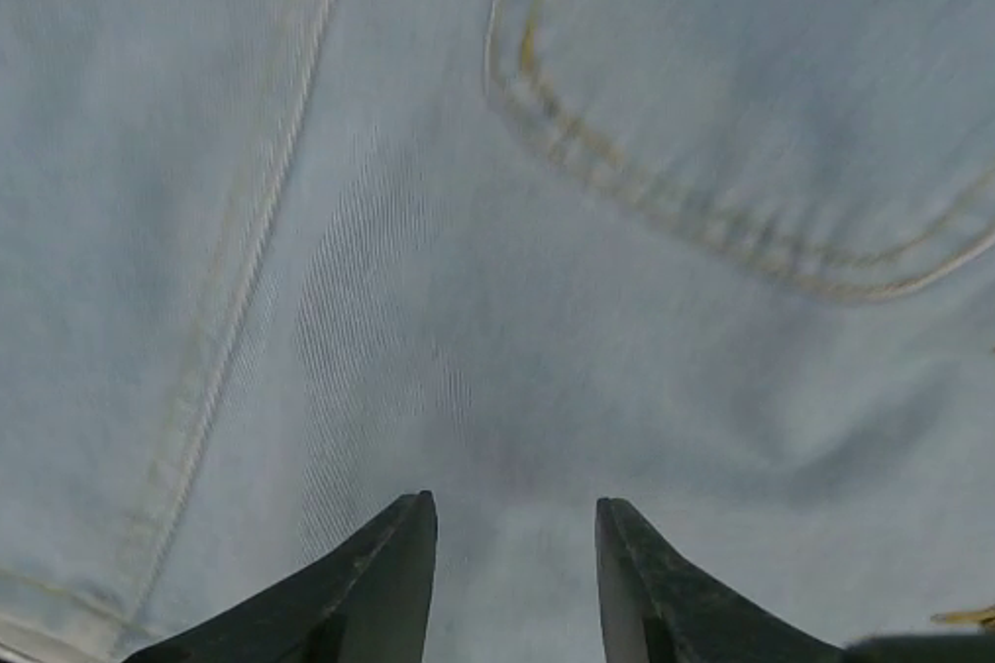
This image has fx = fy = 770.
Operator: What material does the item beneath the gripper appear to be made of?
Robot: It appears to be made of light blue denim.
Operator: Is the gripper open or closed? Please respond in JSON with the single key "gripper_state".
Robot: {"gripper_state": "open"}
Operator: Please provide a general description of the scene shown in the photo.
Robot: The photo offers a close view of pale blue fabric that fills nearly the entire frame, with a raised seam running diagonally on the left and a stitched, curved pocket at the upper right. The two dark fingers of a gripper extend into view from the bottom edge. A small yellowish item is partly visible near the lower right corner.
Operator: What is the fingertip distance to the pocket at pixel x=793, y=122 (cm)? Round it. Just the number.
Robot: 10
